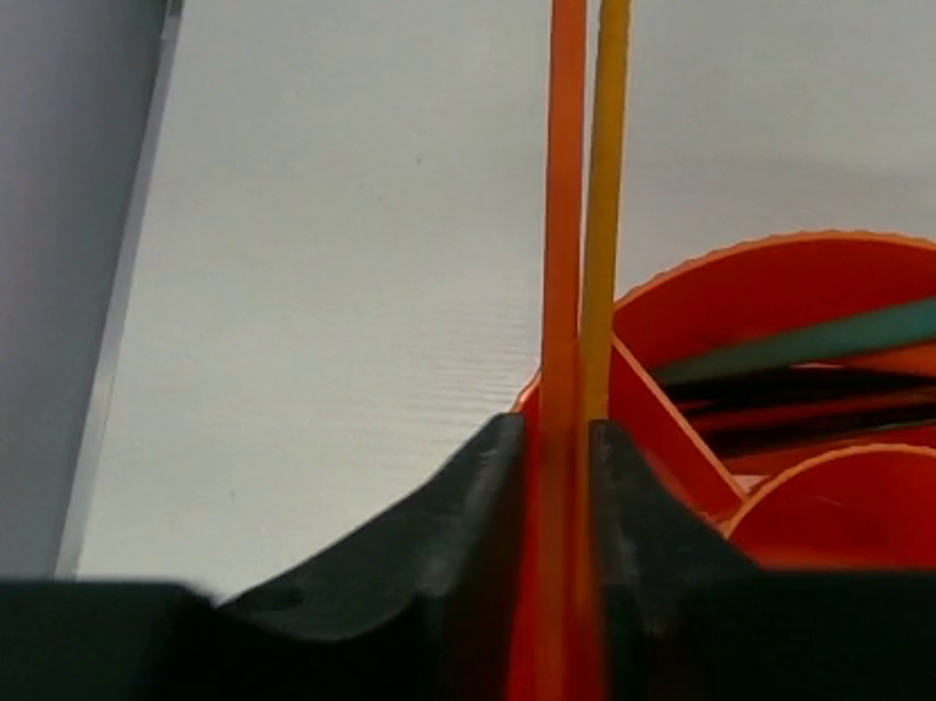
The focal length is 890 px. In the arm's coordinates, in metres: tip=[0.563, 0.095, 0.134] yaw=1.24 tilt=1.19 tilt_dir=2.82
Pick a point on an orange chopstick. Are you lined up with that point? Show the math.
Orange chopstick: pixel (560, 422)
Where the gripper would land if lowered vertically: (556, 436)
Error right in the picture: about 0.001 m
Error up in the picture: about 0.000 m
Picture right, in the arm's axes = (cos(yaw), sin(yaw)) = (cos(1.24), sin(1.24)) = (0.325, 0.946)
Picture up, in the arm's axes = (-sin(yaw), cos(yaw)) = (-0.946, 0.325)
Move = error right * picture right + error up * picture up = 0.001 * (0.325, 0.946) + 0.000 * (-0.946, 0.325) = (0.000, 0.001) m
New position = tip + move = (0.563, 0.095) + (0.000, 0.001) = (0.563, 0.096) m
Length of the move = sqrt(0.000^2 + 0.001^2) = 0.001 m
Lined up (within 0.02 m)? 0.001 < 0.02, so yes
